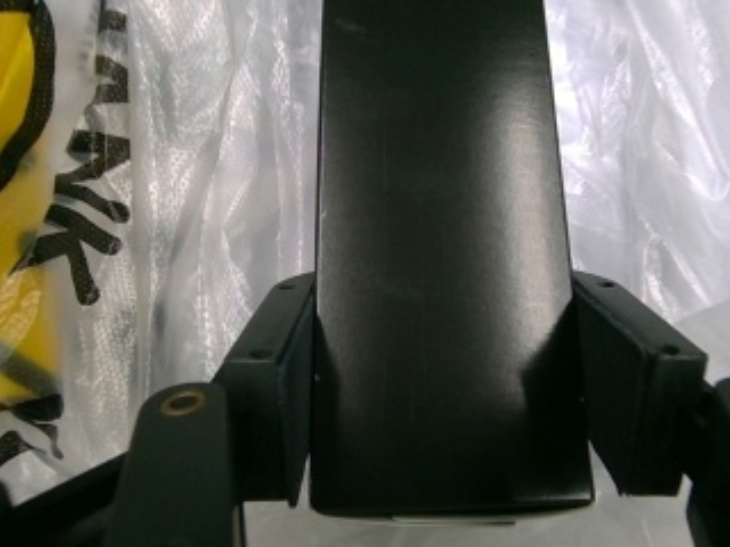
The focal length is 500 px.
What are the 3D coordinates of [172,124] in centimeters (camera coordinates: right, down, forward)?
(-4.9, -3.8, 12.9)

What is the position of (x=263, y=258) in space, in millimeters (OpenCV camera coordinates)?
(-30, -4, 150)

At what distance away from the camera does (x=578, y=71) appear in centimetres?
17.3

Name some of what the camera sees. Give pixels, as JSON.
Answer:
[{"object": "box", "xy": [443, 240]}]

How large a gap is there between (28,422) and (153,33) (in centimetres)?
9.6

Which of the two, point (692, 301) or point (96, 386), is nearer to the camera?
point (96, 386)

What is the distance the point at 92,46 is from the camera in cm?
14.3

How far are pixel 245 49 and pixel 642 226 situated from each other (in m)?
0.140

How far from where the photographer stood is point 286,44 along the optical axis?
0.510 feet

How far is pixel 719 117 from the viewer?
160 mm

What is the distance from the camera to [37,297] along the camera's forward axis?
4.88 inches

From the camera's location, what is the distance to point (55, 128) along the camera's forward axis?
13.7 cm

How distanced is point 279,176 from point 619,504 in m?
0.139

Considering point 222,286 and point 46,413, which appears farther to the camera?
point 222,286

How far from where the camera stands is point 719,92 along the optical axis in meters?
0.160

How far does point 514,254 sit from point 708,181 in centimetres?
12.3

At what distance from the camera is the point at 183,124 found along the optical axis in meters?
0.130
